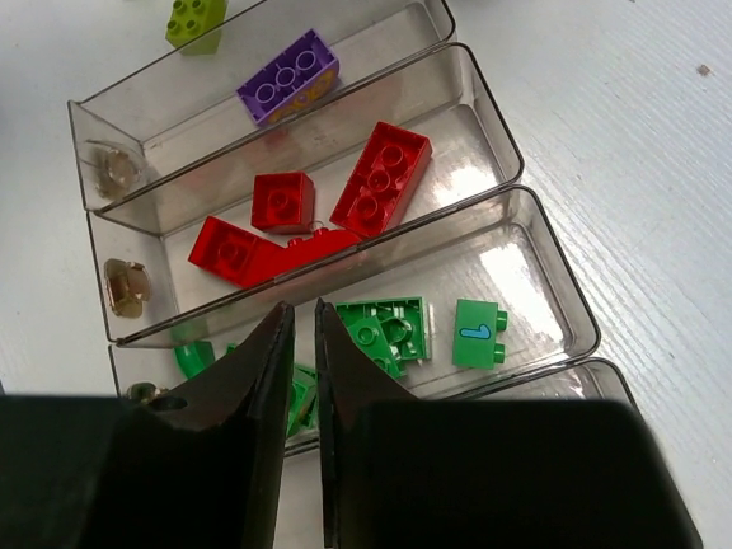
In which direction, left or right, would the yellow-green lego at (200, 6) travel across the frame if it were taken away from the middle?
left

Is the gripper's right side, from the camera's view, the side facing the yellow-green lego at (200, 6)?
no

